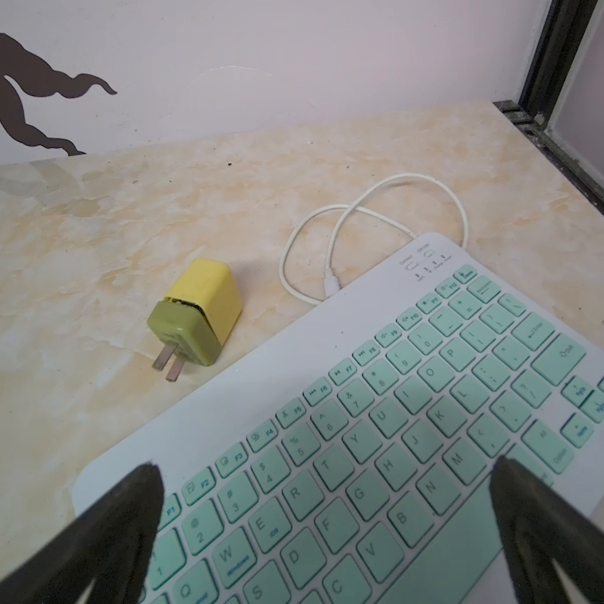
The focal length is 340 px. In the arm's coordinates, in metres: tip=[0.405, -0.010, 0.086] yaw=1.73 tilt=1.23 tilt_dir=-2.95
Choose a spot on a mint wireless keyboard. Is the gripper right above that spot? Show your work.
Mint wireless keyboard: pixel (328, 454)
Where the gripper would land: (340, 537)
Error right in the image ≈ -0.005 m
Error up in the image ≈ 0.032 m
Image right, in the arm's axes = (cos(yaw), sin(yaw)) = (cos(1.73), sin(1.73)) = (-0.159, 0.987)
Image up, in the arm's axes = (-sin(yaw), cos(yaw)) = (-0.987, -0.159)
Move = error right × image right + error up × image up = -0.005 × (-0.159, 0.987) + 0.032 × (-0.987, -0.159) = (-0.031, -0.010) m
Goal = tip + move = (0.405, -0.010) + (-0.031, -0.010) = (0.374, -0.020) m
Distance to move = √((-0.031)² + (-0.010)²) = 0.033 m
Lined up (within 0.02 m)? 0.033 ≥ 0.02, so no
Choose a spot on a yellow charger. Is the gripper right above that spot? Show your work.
Yellow charger: pixel (194, 317)
Where the gripper would land: (340, 537)
Error right in the image ≈ -0.074 m
Error up in the image ≈ 0.086 m
Image right, in the arm's axes = (cos(yaw), sin(yaw)) = (cos(1.73), sin(1.73)) = (-0.159, 0.987)
Image up, in the arm's axes = (-sin(yaw), cos(yaw)) = (-0.987, -0.159)
Move = error right × image right + error up × image up = -0.074 × (-0.159, 0.987) + 0.086 × (-0.987, -0.159) = (-0.073, -0.087) m
Goal = tip + move = (0.405, -0.010) + (-0.073, -0.087) = (0.332, -0.097) m
Distance to move = √((-0.073)² + (-0.087)²) = 0.114 m
Lined up (within 0.02 m)? 0.114 ≥ 0.02, so no
